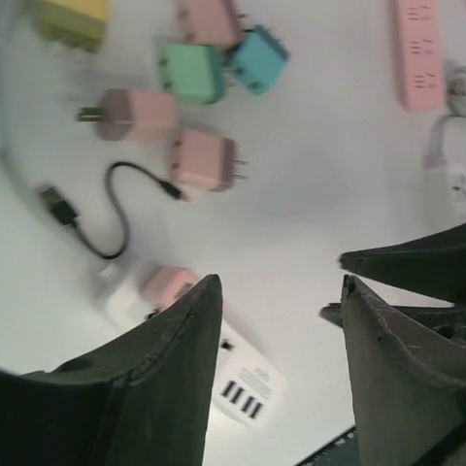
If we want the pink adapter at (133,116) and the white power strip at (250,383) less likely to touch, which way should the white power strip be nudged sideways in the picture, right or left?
Right.
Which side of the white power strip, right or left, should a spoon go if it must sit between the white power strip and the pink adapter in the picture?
Left.
